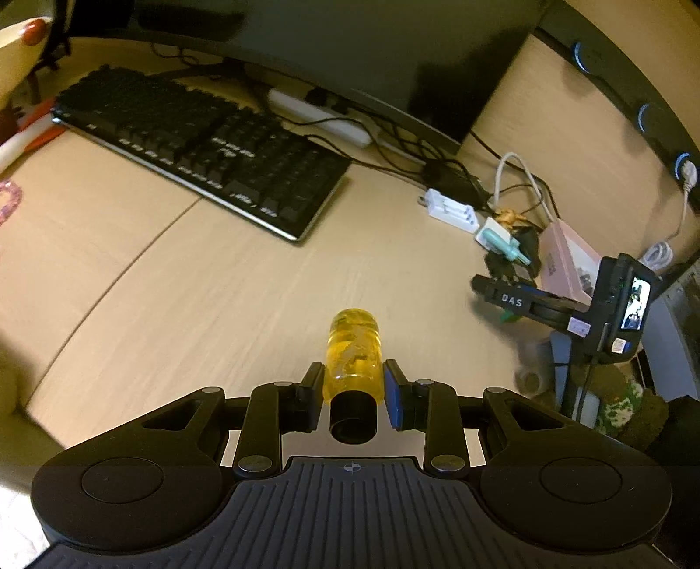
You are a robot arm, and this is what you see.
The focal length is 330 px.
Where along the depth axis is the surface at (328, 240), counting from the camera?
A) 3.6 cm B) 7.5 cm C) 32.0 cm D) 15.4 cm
C
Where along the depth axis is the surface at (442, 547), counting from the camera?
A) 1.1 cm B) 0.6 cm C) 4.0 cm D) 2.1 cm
C
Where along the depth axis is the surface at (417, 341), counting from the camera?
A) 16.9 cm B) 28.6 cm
B
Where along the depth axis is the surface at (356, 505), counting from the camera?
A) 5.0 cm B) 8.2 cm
A
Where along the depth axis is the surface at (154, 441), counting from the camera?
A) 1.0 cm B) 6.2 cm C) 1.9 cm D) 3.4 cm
B
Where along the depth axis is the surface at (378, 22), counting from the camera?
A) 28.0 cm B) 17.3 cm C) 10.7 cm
A
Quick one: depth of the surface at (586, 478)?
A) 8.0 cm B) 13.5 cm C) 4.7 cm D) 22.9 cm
C
